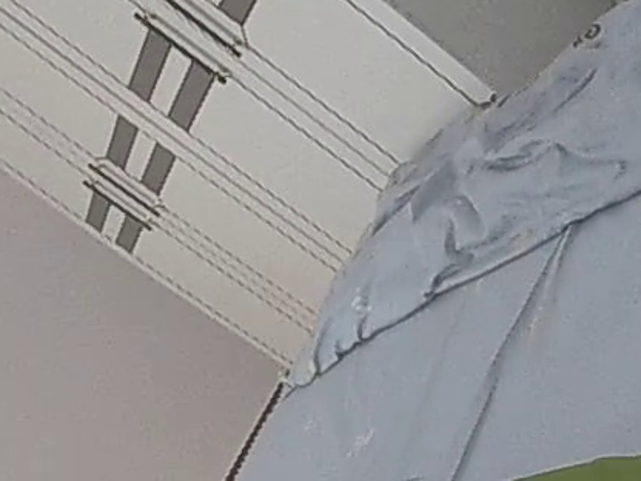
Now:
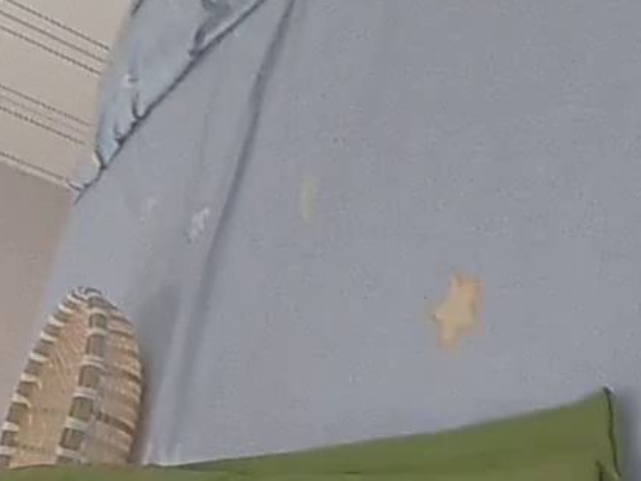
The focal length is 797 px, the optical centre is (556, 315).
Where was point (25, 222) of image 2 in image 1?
[233, 381]
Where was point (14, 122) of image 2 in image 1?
[242, 295]
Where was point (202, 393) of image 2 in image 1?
out of view
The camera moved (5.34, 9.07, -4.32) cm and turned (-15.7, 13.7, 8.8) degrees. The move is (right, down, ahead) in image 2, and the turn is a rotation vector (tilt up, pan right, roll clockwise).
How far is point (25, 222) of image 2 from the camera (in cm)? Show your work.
Match in image 1: (233, 381)
Lens distortion: too large to triangulate
Depth by eye ≈ 313.6 cm
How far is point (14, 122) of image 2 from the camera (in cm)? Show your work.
Match in image 1: (242, 295)
Lens distortion: too large to triangulate
Depth by eye ≈ 203.6 cm
